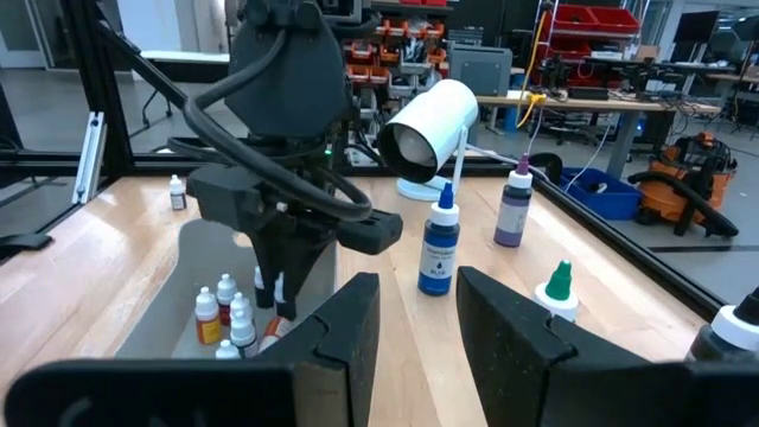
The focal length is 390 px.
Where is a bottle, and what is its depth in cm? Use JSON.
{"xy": [441, 225], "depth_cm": 35.1}
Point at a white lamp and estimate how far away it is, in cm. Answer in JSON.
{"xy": [425, 132], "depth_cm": 50.8}
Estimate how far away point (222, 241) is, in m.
0.349
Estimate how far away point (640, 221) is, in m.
2.338
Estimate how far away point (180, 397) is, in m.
0.035
